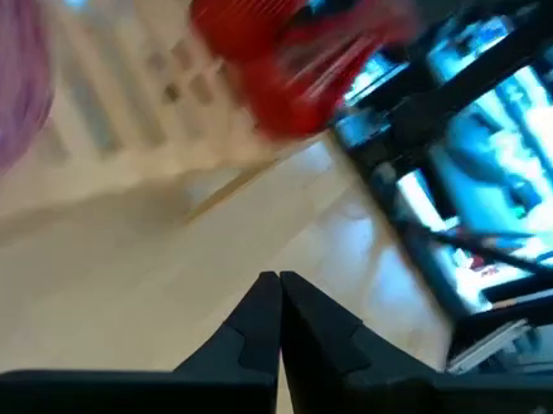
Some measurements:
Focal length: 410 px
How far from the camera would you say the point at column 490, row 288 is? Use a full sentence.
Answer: Seen from the camera, the point at column 490, row 288 lies at a depth of 771 mm.
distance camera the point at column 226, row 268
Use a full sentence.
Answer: In this image, the depth of the point at column 226, row 268 is roughly 426 mm.
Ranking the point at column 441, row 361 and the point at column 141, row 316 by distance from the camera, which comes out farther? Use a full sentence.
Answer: Ranking the point at column 441, row 361 and the point at column 141, row 316 by depth, the farther comes out as the point at column 441, row 361.
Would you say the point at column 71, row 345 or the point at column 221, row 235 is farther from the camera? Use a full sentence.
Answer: Of the point at column 71, row 345 and the point at column 221, row 235, the more remote from the camera is the point at column 221, row 235.
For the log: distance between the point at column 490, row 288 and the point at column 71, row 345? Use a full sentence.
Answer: The segment joining the point at column 490, row 288 and the point at column 71, row 345 has a length of 728 mm.
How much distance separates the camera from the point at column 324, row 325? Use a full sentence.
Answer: Measured from the camera, the point at column 324, row 325 is 74 mm away.
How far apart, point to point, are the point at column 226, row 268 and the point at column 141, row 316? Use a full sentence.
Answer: The point at column 226, row 268 and the point at column 141, row 316 sit about 115 mm from each other.
